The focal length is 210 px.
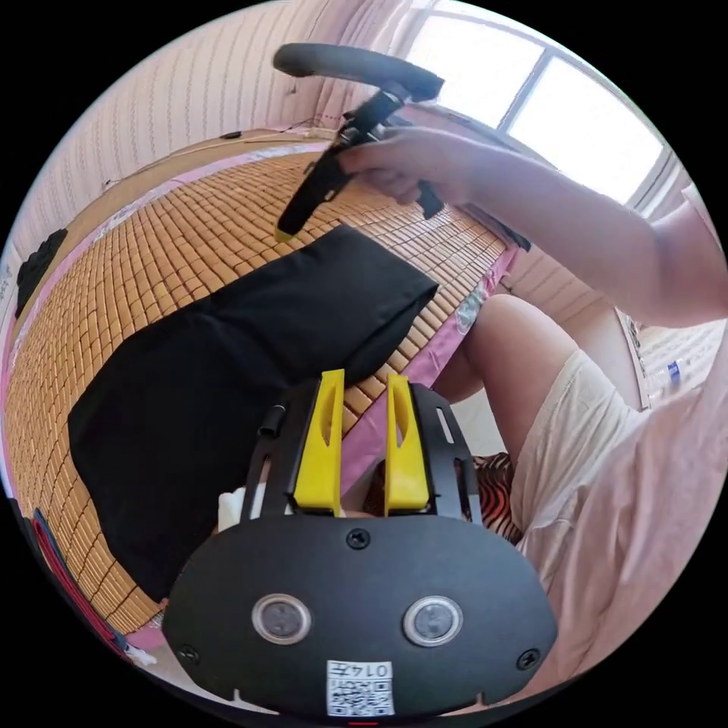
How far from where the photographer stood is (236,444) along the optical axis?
0.20 m

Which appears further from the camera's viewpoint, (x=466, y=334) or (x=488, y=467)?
(x=466, y=334)

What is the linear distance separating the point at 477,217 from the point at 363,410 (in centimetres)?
83.1

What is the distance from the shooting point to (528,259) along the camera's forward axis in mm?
1265

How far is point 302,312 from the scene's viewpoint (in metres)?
0.28

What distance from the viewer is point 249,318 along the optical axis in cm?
26.2

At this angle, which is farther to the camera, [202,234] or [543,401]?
[202,234]

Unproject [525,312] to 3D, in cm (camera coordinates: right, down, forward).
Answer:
(32.3, -12.0, 35.4)

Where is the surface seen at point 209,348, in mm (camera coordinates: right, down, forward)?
(-203, -30, 230)

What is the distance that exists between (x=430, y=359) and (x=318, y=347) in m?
0.18

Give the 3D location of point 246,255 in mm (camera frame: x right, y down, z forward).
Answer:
(-219, -210, 315)

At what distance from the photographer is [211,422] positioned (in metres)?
0.20

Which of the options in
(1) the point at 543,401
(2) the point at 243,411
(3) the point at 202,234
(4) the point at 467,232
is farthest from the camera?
(4) the point at 467,232

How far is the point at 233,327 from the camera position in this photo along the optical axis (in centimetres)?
25.1

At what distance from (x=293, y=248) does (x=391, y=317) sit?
232 mm

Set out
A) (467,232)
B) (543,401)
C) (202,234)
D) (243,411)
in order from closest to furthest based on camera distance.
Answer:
(243,411)
(543,401)
(202,234)
(467,232)

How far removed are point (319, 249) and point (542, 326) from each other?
43.9 cm

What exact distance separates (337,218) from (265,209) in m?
0.18

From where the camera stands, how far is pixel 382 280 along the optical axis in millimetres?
336

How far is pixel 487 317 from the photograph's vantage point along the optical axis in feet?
1.37

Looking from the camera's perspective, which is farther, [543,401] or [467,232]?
[467,232]

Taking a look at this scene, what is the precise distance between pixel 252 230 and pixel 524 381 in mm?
595

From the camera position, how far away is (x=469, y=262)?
0.46 m
